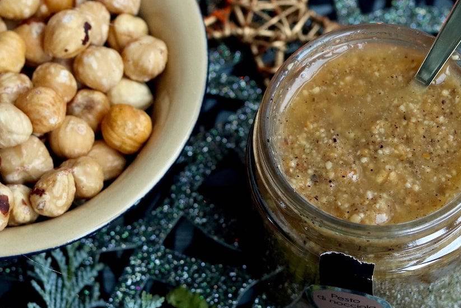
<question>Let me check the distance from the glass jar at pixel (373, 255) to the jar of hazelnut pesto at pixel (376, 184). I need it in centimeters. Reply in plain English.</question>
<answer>Estimated: 2.0 centimetres.</answer>
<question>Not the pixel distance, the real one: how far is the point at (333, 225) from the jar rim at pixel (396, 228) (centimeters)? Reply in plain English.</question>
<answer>That's roughly 1.7 centimetres.</answer>
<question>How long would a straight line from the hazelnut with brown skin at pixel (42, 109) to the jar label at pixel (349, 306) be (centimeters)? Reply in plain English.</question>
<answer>Around 10.7 centimetres.</answer>
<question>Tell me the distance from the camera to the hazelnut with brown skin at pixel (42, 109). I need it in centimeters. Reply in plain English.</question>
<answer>It's about 35.4 centimetres away.</answer>
